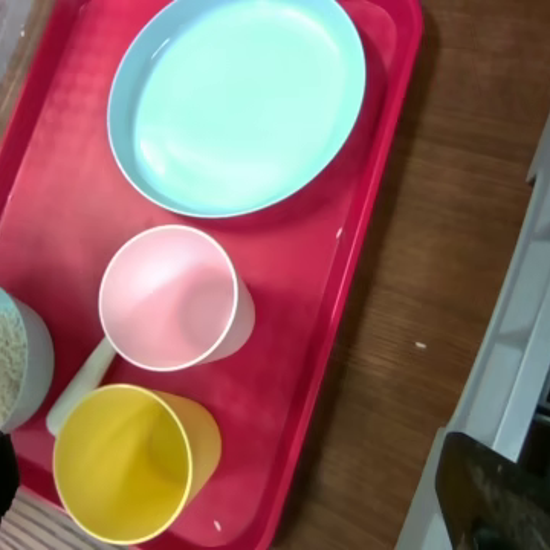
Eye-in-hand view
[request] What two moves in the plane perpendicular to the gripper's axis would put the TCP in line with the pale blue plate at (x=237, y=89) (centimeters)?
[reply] right 1.0 cm, up 4.4 cm
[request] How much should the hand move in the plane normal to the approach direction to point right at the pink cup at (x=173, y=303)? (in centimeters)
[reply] left 2.6 cm, down 5.0 cm
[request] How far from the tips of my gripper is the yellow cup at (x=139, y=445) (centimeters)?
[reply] ~23.9 cm
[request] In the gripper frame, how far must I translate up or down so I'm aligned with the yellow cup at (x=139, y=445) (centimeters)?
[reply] down 16.0 cm
